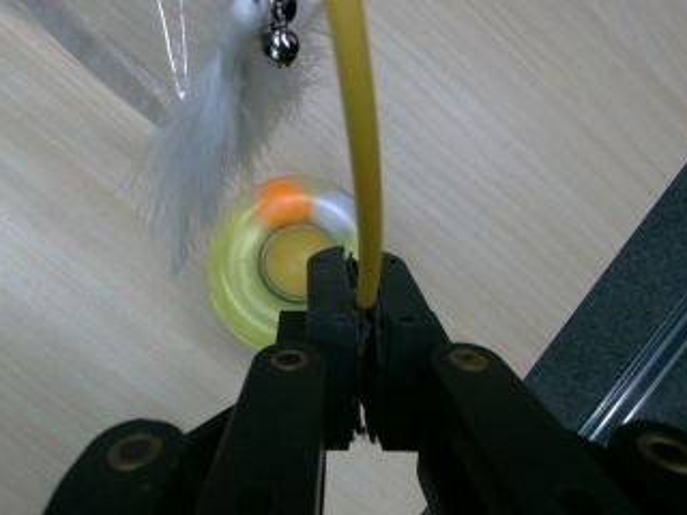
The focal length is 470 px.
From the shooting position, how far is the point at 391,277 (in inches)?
3.94

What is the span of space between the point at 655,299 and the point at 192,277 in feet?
3.898

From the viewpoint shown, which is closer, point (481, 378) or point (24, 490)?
point (481, 378)

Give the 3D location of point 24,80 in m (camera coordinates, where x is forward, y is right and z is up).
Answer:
(0.251, -0.181, 0.101)

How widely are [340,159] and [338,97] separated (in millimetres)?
38

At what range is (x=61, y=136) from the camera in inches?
10.08

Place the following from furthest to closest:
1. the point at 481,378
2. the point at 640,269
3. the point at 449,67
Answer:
the point at 640,269
the point at 449,67
the point at 481,378

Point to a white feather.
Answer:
(205, 140)

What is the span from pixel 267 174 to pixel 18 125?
0.472 ft

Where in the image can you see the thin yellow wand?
(361, 140)

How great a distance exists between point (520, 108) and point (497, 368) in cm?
28.5

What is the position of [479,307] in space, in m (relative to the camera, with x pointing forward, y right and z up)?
(0.312, 0.089, -0.033)

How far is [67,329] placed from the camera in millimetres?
259

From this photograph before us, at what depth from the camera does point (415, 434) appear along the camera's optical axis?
8.2cm

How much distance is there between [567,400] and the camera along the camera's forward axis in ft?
3.615

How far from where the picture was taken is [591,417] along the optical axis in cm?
111.7

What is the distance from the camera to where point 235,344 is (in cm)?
27.8

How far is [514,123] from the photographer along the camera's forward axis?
12.36 inches

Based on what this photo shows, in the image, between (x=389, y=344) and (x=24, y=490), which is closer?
(x=389, y=344)
